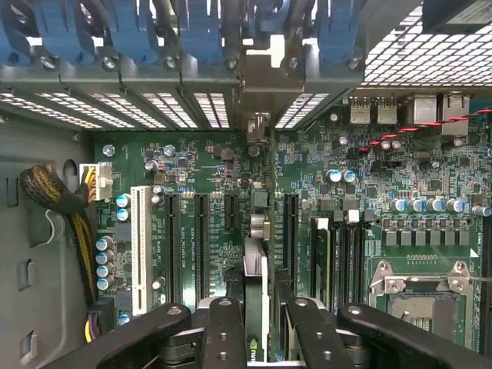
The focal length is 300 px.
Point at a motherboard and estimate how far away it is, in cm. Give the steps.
Location: (378, 227)
Endpoints: (96, 212), (483, 233)
Size in pixels = sqrt((483 - 96)^2 + (233 - 212)^2) = 388 px
Physical size: about 27.5 cm
Distance = focal length * physical size / size in pixels = 300 * 27.5 / 388 = 21.3 cm
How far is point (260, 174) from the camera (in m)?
0.212
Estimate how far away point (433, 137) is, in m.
0.212
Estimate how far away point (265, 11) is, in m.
0.092
